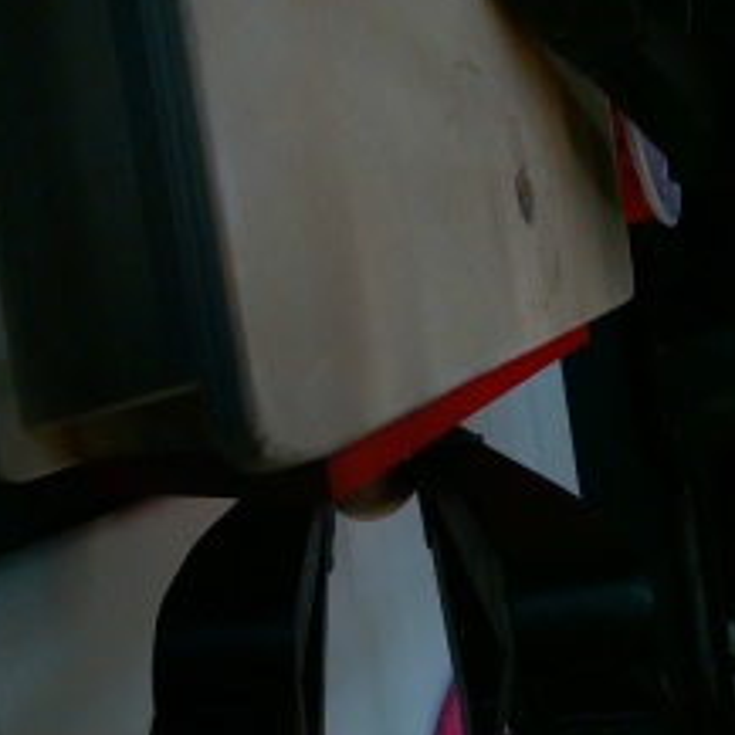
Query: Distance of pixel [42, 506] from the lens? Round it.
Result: 14 cm.
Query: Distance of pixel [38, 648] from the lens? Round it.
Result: 13 cm.
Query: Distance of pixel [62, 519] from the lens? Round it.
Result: 14 cm.
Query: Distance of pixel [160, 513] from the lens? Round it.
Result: 16 cm.
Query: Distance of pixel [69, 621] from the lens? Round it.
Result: 14 cm.
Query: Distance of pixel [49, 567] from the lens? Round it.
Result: 13 cm.
